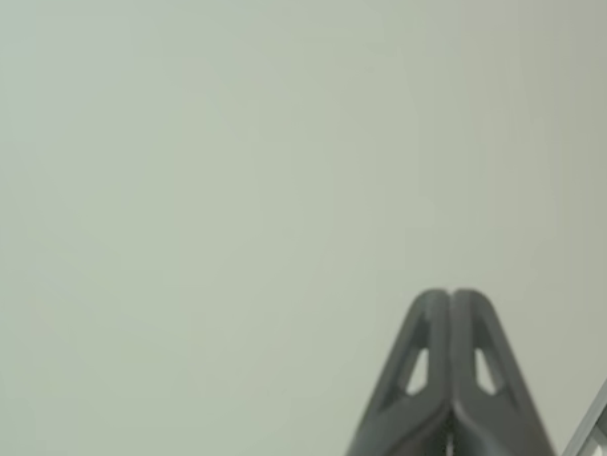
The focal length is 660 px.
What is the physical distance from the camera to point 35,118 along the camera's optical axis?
30.54 inches

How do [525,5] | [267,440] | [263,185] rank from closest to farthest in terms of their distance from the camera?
[525,5] < [263,185] < [267,440]

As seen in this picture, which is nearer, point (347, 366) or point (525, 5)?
point (525, 5)

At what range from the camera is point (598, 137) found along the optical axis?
2.270 ft

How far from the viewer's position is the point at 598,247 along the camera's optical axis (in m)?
0.745

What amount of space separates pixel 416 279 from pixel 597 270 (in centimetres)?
22.8

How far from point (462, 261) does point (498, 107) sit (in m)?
0.192

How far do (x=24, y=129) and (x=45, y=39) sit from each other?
0.339 feet

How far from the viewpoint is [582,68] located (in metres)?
0.666

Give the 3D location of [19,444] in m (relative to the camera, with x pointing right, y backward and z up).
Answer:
(-0.385, -0.973, -0.300)

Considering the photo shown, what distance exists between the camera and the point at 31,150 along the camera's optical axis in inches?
31.19

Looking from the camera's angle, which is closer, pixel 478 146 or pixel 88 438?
pixel 478 146

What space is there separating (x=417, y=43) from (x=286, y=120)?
0.538ft

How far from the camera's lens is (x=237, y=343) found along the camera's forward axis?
0.864 metres

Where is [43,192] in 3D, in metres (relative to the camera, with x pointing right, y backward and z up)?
(-0.285, -0.811, 0.038)

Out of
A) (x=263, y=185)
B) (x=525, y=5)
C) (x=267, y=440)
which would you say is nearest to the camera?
(x=525, y=5)

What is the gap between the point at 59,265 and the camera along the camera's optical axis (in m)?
0.848

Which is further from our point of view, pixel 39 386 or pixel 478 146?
pixel 39 386

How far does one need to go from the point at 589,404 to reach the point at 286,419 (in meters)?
0.424

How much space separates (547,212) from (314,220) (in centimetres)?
27.6

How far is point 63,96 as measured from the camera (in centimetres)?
76.1

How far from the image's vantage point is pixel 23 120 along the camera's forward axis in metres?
0.778

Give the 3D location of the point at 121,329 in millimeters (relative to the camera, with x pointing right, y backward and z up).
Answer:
(-223, -875, -128)
